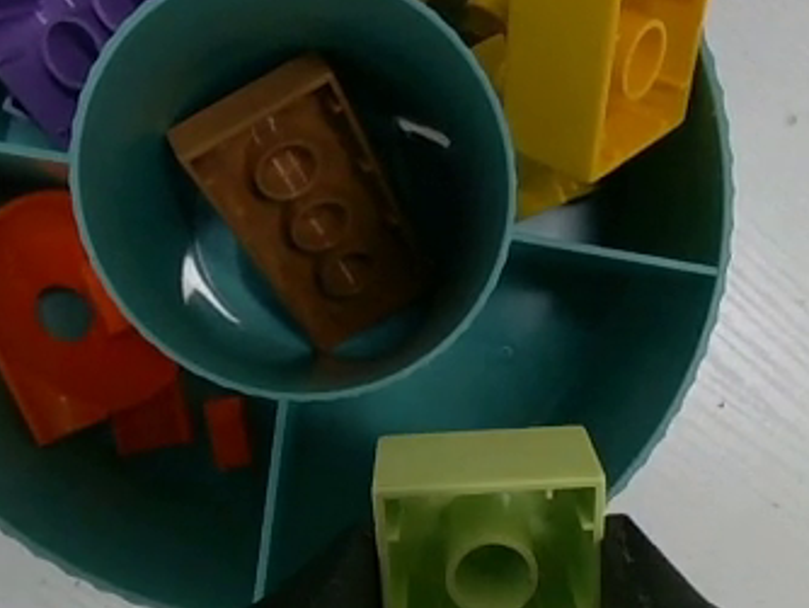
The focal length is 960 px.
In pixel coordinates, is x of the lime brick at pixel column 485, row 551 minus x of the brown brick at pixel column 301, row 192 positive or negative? positive
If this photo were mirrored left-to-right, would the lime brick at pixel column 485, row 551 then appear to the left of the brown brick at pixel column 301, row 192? yes
